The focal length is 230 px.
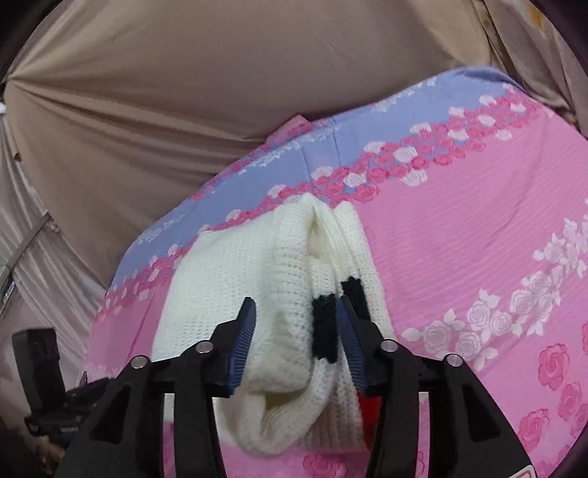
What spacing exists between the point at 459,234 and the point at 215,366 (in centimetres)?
21.6

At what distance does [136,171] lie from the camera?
56.9 cm

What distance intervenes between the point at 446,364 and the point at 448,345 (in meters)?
0.091

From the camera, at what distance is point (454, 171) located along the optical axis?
0.708 feet

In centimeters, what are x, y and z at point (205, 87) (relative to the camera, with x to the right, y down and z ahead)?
(-21.2, -37.3, 39.9)

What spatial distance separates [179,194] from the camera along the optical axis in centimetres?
67.3

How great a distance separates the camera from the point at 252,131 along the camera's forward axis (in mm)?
530

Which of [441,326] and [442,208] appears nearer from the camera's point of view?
[441,326]

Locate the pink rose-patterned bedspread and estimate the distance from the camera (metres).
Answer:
[477,228], 0.163 metres

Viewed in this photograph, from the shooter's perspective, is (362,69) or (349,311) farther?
(362,69)

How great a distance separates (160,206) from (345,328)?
0.792 metres

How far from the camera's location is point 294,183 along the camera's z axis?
378 millimetres

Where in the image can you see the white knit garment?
[235, 279]

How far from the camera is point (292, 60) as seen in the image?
36.0cm

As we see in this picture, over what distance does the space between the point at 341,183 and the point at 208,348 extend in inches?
11.36

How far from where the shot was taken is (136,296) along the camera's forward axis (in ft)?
1.514

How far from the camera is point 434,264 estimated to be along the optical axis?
0.171 meters

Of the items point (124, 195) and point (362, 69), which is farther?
point (124, 195)

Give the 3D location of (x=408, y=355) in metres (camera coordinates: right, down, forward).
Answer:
(0.041, 0.039, 0.069)
